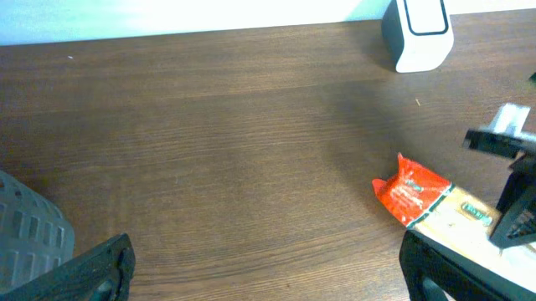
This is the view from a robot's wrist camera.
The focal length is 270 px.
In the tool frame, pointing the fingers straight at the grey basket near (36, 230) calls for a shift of 22.3 cm left and 11.0 cm down.
